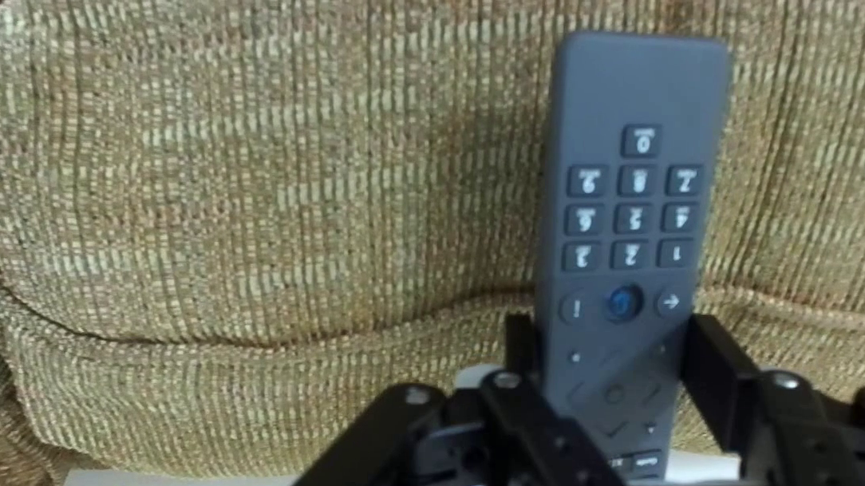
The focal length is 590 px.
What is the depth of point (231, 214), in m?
0.170
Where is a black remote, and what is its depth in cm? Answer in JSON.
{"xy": [639, 84], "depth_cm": 13.6}
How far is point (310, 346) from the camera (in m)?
0.185
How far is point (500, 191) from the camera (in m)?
0.177
